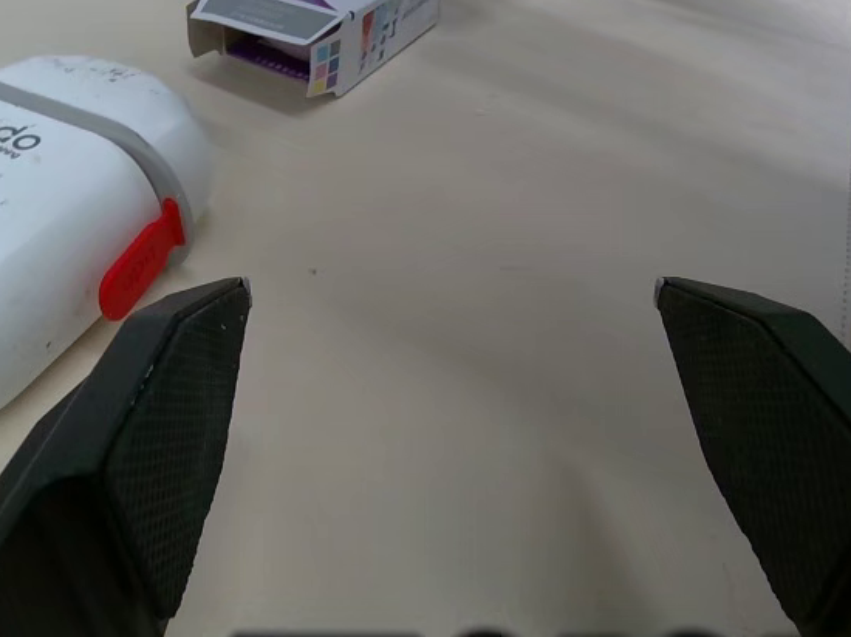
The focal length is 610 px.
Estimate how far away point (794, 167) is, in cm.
24.5
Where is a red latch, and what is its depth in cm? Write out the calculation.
Pixel: (141, 265)
Opposite edges: (102, 312), (180, 214)
Size in the image = √((180 − 102)² + (312 − 214)²) = 125 px
Physical size ≈ 3.1 cm
Distance from the camera = focal length × physical size ÷ size in the image = 610 × 3.1 ÷ 125 = 15.1 cm
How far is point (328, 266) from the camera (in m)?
0.174
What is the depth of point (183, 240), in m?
0.157
